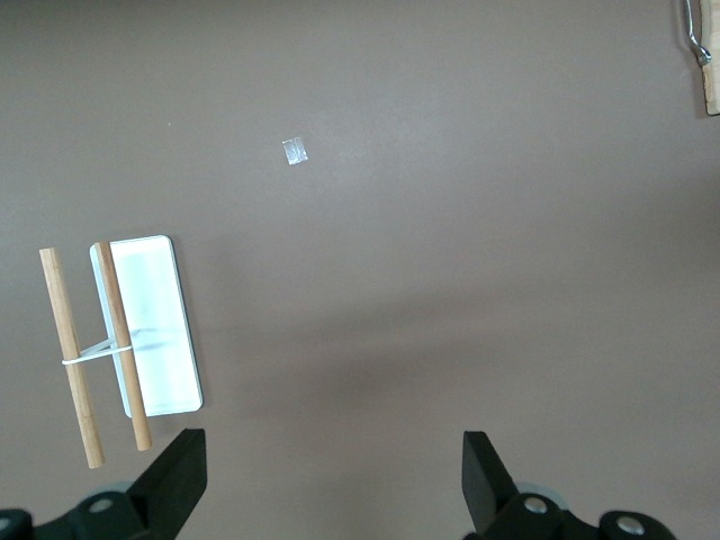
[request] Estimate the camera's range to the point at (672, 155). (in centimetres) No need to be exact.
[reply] That's 54 cm.
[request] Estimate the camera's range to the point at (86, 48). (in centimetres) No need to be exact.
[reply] That's 54 cm.
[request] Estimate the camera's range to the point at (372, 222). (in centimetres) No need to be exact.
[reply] That's 56 cm.
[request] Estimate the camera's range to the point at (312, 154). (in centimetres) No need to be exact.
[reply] That's 55 cm.
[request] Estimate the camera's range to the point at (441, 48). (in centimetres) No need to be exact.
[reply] That's 53 cm.
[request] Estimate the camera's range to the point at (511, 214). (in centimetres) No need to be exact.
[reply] That's 55 cm.
